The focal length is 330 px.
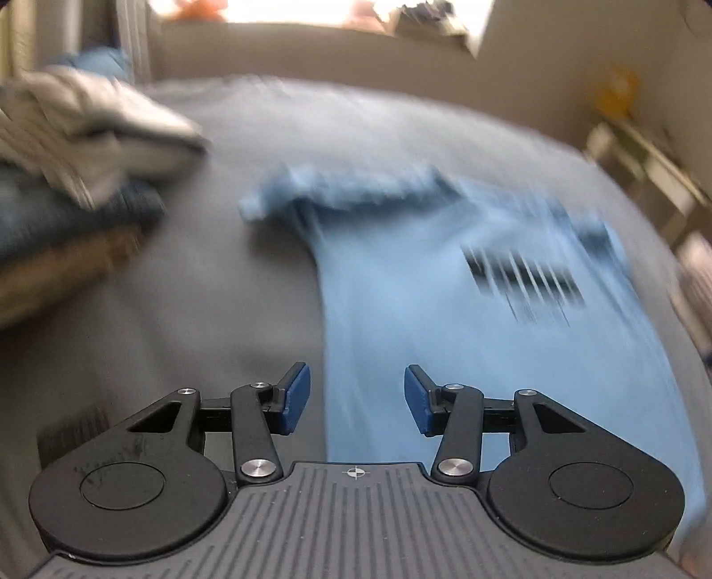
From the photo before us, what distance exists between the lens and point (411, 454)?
0.199 metres

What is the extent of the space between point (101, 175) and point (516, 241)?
47.4 centimetres

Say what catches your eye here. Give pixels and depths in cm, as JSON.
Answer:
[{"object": "light blue T-shirt", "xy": [467, 321], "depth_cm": 28.2}, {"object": "grey bed cover", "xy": [214, 312], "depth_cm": 24.3}]

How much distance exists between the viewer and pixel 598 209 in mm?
540

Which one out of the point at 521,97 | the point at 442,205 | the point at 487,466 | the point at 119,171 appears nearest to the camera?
the point at 487,466

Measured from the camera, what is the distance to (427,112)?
654mm

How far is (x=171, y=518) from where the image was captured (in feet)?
0.136

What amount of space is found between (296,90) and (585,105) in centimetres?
147.4

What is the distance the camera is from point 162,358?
209 mm

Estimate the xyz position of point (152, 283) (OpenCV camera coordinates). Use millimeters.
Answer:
(-177, -8, 249)

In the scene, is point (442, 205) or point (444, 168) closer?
point (442, 205)

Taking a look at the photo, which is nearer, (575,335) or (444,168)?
(575,335)

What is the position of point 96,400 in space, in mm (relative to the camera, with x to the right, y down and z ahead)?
(-187, 77, 175)

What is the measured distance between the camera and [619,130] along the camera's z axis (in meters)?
1.091

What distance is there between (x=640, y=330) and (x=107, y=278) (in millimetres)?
609

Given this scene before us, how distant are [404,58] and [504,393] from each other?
1393mm

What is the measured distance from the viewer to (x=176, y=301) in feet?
0.796

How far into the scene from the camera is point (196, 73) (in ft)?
3.553
